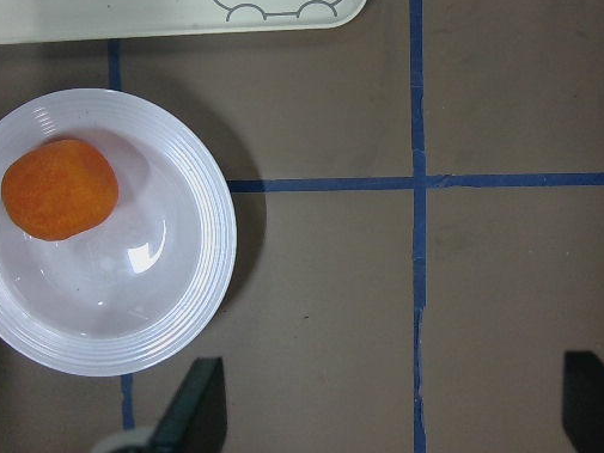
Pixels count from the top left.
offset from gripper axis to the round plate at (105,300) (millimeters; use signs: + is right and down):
-211, 77
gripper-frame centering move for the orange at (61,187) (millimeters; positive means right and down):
-212, -23
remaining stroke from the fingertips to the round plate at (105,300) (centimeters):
28.3
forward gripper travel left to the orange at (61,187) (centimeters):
22.7
